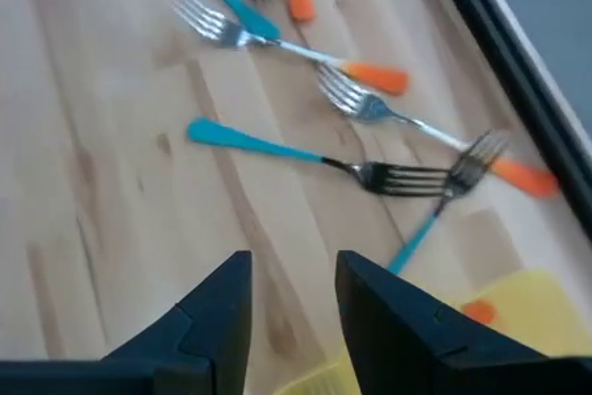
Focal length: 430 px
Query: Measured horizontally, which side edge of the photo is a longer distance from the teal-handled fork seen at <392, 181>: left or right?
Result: left
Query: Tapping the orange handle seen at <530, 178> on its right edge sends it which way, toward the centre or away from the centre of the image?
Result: toward the centre
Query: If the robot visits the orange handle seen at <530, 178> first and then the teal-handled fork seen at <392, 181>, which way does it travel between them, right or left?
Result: left
